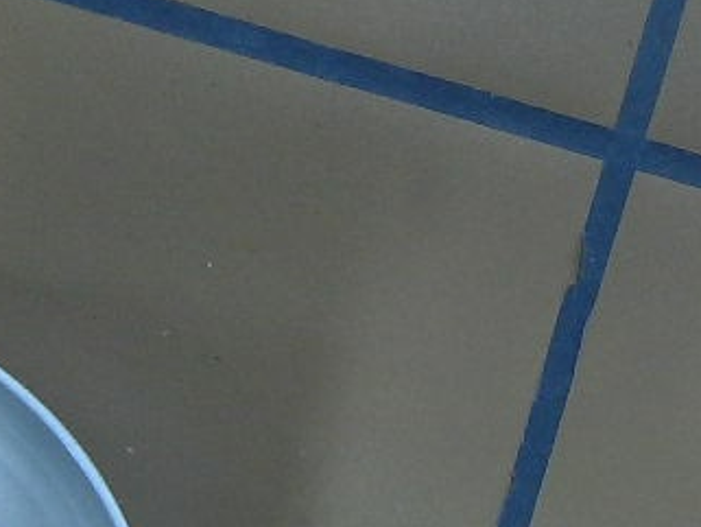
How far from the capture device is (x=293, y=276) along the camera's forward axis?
12.36 inches

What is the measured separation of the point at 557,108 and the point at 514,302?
0.201 ft

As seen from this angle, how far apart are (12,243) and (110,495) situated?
85 millimetres

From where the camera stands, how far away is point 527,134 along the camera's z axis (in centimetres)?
30.6

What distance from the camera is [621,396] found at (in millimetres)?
307

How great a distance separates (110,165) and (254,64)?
53 mm

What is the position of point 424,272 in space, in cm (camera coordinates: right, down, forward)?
(2.3, 0.3, 31.1)

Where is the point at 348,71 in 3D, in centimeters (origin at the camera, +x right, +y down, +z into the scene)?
(0.0, -5.8, 30.9)

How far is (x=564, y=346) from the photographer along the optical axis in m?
0.31

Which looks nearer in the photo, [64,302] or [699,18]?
[699,18]

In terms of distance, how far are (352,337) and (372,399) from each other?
2.0 centimetres

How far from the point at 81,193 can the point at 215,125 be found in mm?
45

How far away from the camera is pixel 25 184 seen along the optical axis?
1.049ft

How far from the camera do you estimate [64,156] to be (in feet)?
1.04

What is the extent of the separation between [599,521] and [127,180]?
180mm

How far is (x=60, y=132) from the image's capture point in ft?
1.04

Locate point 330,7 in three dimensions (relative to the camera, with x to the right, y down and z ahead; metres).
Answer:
(-0.006, -0.077, 0.310)

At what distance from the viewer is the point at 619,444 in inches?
12.12

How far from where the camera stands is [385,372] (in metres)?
0.31
